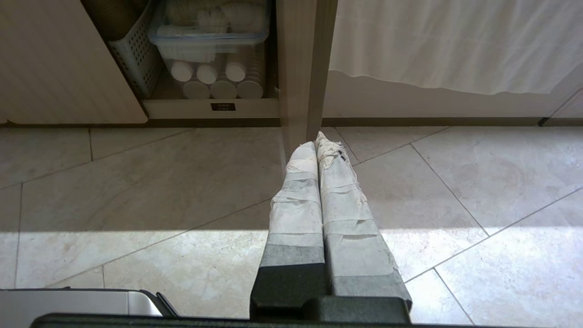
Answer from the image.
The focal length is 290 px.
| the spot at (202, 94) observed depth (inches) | 35 |
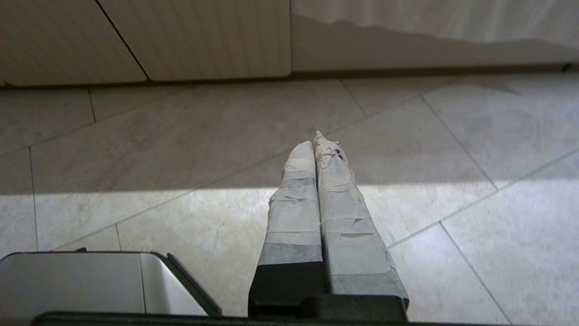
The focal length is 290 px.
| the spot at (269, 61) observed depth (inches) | 32 |
